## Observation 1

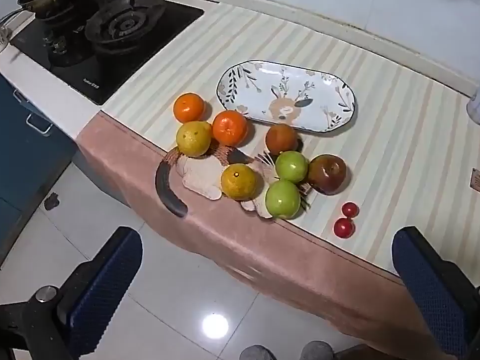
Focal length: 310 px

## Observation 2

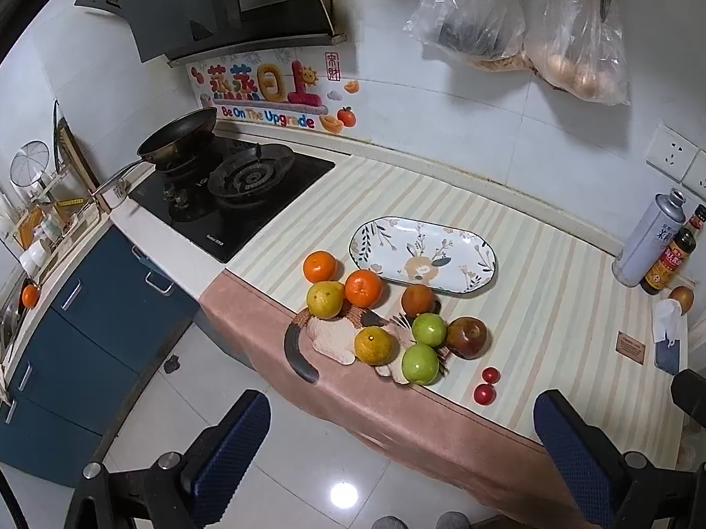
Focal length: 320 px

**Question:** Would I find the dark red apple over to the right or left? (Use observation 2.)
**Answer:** right

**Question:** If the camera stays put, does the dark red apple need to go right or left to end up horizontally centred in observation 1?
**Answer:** left

